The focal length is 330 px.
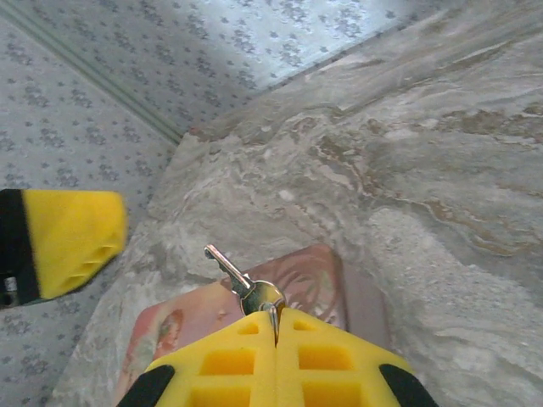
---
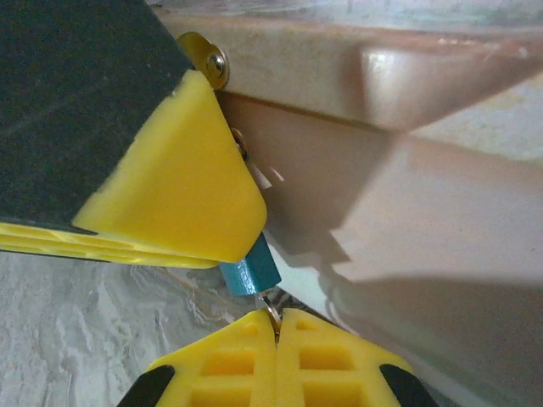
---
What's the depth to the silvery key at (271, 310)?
About 89 millimeters
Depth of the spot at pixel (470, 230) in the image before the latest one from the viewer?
About 259 millimeters
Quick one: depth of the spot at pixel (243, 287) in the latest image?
About 94 millimeters
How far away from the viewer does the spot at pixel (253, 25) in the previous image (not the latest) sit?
About 548 millimeters
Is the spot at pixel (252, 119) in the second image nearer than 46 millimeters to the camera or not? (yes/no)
No
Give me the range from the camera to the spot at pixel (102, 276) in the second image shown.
About 185 millimeters
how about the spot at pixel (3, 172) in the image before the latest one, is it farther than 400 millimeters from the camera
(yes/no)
Yes
